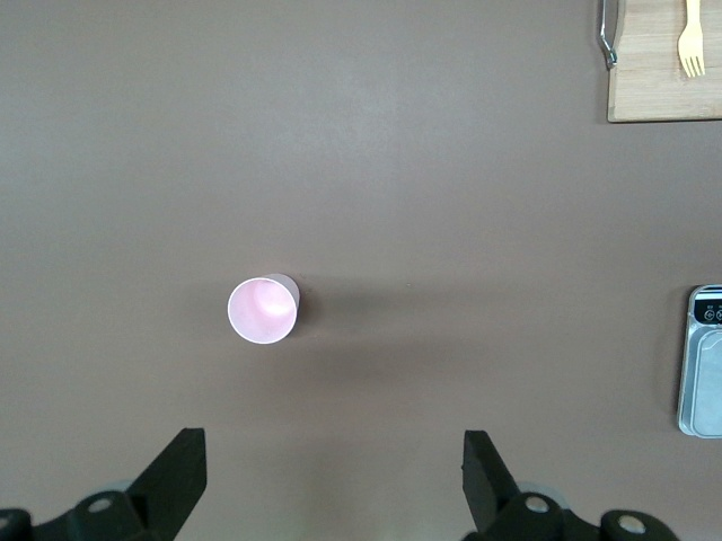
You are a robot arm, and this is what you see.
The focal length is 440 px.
> Would the gripper have to move left or right to meet the pink cup?
[1] right [2] left
2
> Tell me the distance from the viewpoint to the pink cup.
[1] 551.3 centimeters [2] 120.2 centimeters [3] 257.5 centimeters [4] 56.2 centimeters
4
